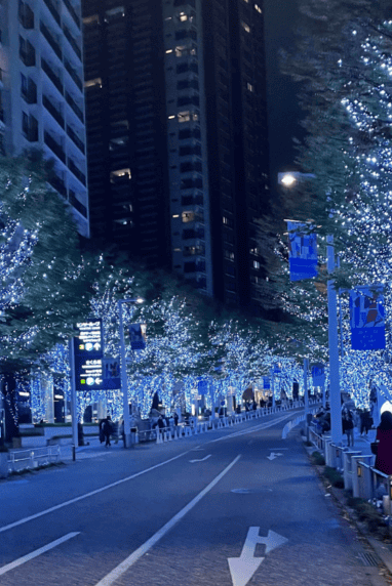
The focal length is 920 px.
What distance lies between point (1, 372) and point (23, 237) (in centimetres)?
640

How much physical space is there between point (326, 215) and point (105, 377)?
2349cm

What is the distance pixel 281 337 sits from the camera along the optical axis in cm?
7631

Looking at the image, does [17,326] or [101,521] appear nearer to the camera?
[101,521]

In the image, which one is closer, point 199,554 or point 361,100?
point 199,554

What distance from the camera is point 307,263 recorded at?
23.7m

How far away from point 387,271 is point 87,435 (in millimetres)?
38899

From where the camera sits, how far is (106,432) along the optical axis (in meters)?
48.6

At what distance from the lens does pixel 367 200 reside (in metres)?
21.4

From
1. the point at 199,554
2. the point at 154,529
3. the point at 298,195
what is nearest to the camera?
the point at 199,554

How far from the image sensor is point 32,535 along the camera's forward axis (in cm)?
1390

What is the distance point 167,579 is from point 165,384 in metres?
64.8

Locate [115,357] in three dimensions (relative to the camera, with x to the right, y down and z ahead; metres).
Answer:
(-4.93, 3.95, 56.62)

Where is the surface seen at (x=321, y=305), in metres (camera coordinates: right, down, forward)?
(5.80, 0.59, 42.41)

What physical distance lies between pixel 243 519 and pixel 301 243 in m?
9.93

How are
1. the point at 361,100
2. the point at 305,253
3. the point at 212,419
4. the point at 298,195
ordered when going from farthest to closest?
the point at 212,419
the point at 298,195
the point at 305,253
the point at 361,100

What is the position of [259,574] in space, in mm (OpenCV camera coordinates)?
(696, 3122, 9965)

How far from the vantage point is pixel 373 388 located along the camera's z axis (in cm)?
5692

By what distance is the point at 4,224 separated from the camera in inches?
1448

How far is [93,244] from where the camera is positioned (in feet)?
208

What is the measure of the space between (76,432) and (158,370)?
23384 millimetres

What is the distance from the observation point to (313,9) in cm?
1552

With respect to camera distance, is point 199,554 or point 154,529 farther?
point 154,529
